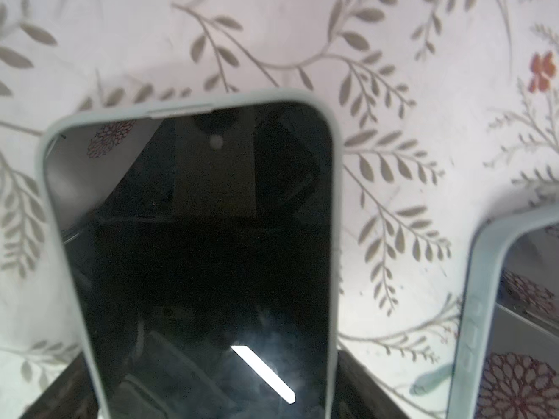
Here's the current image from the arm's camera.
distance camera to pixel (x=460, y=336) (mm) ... 162
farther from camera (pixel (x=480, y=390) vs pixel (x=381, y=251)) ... pixel (x=480, y=390)
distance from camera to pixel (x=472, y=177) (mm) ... 137
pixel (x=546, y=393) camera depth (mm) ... 192
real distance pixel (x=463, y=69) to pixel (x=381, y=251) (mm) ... 67
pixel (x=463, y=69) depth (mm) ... 119
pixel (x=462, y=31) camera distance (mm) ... 114
